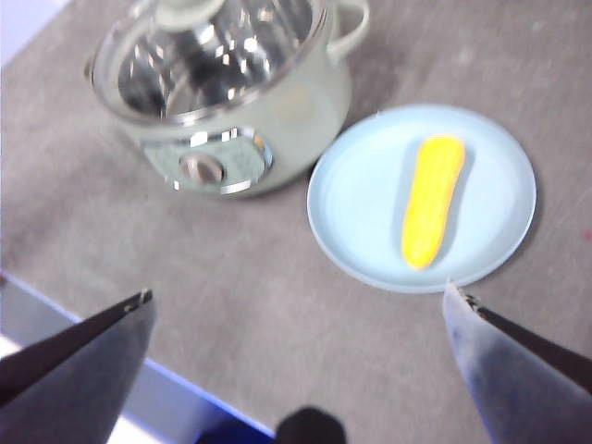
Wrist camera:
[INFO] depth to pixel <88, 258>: 47.8 cm.
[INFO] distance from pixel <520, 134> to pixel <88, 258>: 48.0 cm.
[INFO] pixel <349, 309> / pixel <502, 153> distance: 20.4 cm.
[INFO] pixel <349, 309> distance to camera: 37.1 cm.
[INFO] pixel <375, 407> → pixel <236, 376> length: 12.2 cm.
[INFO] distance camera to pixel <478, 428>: 30.3 cm.
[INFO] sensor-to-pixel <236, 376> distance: 36.8 cm.
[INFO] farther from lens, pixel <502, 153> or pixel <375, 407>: Pixel <502, 153>.
